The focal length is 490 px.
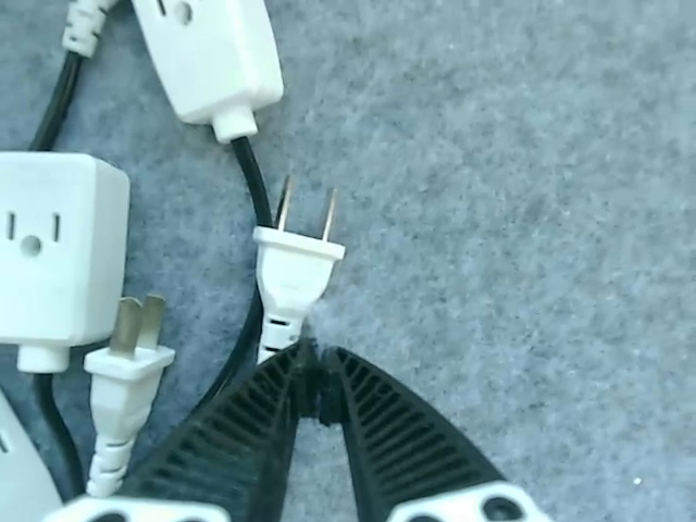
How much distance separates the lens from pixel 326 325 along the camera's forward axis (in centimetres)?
13.9

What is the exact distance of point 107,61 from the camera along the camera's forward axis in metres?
0.148

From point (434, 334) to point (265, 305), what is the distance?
0.048 meters

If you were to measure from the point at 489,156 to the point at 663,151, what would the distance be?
0.165 feet

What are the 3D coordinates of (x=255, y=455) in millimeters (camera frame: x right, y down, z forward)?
(-19, 35, 88)

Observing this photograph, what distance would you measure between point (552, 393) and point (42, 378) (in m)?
0.137

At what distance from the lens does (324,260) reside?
0.426 ft

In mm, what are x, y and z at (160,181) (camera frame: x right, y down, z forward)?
(-59, -24, 144)

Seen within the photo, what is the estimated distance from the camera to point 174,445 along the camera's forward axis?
9.0cm

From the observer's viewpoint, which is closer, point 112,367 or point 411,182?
point 112,367

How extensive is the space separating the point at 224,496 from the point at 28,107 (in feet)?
0.436

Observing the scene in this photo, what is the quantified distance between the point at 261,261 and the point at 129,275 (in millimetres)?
43

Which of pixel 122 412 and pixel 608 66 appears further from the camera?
pixel 608 66

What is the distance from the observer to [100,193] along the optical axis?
12.6 centimetres

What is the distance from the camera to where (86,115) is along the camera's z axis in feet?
0.480

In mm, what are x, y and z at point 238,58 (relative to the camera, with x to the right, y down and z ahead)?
(-31, -52, 125)

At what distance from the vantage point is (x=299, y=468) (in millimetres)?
136

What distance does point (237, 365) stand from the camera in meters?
0.137

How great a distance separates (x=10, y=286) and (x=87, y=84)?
6.5 cm

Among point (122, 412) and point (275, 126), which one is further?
point (275, 126)

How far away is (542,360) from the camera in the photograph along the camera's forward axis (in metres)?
0.138
